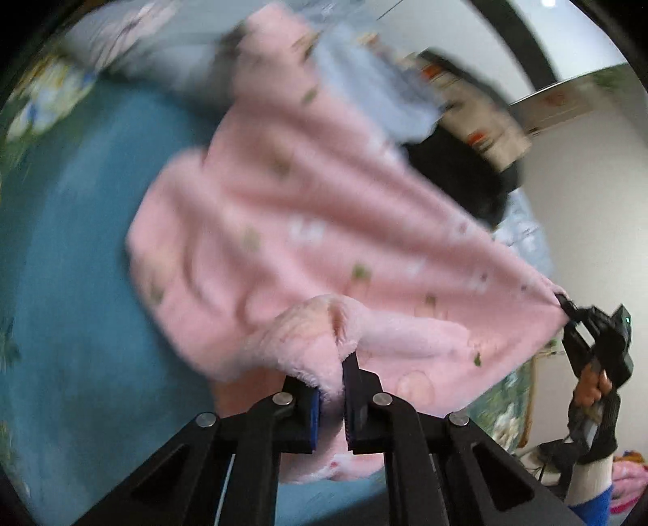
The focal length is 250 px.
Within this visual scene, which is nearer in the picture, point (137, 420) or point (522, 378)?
point (137, 420)

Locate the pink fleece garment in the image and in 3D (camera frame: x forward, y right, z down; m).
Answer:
[307, 226], at (0.168, -0.013, -0.039)

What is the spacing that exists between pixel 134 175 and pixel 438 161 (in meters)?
0.411

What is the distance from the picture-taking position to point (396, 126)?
0.806 feet

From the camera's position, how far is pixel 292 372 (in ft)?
0.283

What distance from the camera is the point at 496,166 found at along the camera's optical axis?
285 millimetres

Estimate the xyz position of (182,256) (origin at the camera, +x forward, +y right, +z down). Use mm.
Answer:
(155, -102, -19)

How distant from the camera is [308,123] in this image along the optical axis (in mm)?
159

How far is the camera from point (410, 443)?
0.173 feet

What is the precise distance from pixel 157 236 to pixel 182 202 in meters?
0.031

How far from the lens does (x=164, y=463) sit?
4.1 centimetres

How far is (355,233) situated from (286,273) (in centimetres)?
5.4

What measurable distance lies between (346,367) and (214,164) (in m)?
0.183

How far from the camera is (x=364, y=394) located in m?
0.076

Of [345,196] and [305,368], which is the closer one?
[305,368]

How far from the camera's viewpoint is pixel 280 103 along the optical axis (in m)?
0.155

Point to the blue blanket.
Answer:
(73, 251)

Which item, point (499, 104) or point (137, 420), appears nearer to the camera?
point (137, 420)

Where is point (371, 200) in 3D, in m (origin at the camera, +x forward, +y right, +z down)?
(0.165, 0.031, -0.058)
